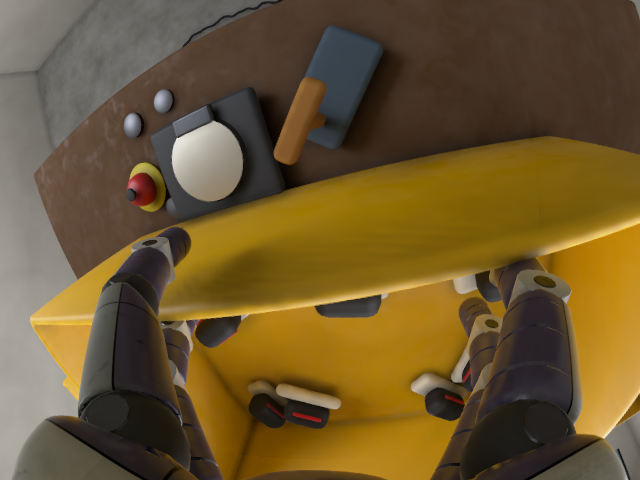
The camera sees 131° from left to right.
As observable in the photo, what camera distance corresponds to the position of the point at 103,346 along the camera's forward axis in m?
0.060

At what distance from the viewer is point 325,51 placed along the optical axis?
332mm

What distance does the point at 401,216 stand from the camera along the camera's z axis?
0.194 meters

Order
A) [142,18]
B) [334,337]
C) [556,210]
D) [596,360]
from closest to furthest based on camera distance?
[556,210] < [596,360] < [334,337] < [142,18]

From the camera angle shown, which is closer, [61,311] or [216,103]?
[61,311]

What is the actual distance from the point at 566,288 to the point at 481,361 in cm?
7.1

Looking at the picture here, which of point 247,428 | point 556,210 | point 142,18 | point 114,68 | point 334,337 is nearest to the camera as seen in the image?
point 556,210

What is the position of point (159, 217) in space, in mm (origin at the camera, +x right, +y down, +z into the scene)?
(-337, -47, 520)

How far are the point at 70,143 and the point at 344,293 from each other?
0.764m

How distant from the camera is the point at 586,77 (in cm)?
28.3

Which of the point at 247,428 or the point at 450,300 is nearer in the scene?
the point at 450,300

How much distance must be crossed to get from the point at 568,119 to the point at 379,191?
0.426m

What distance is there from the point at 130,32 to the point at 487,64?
1.719 metres

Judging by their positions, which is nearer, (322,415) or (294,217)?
(294,217)

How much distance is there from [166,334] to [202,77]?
42.5cm

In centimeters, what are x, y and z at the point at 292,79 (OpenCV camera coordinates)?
(-4.3, -24.9, 38.3)

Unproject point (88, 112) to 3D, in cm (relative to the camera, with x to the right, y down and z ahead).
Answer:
(-147.2, -81.1, 121.3)

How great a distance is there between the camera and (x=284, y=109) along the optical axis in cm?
40.6

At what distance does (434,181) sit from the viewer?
10.08 inches

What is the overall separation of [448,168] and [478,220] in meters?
0.167

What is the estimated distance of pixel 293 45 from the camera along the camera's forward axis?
1.177 ft

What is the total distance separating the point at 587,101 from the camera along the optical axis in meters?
0.302

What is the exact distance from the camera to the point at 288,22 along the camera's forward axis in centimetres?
34.2
